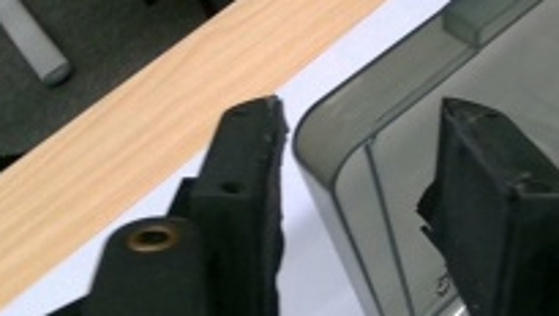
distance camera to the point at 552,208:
8 centimeters
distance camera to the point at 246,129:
10 centimeters
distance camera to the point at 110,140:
36 centimeters
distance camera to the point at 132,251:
7 centimeters
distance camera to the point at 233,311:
9 centimeters
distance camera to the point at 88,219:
33 centimeters
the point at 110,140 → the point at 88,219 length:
5 centimeters
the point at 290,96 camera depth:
32 centimeters
